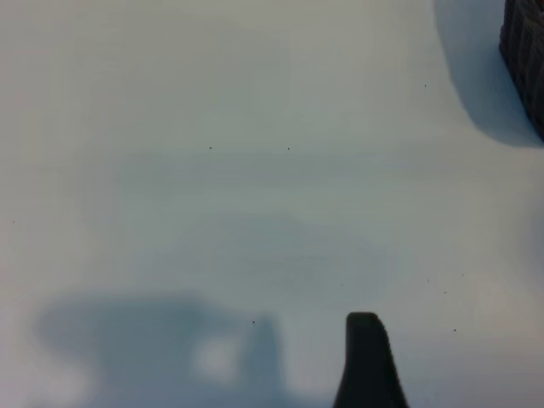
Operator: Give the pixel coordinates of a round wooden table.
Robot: I can't spot any round wooden table.
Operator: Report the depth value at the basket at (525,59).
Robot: Somewhere near 15.7 in.
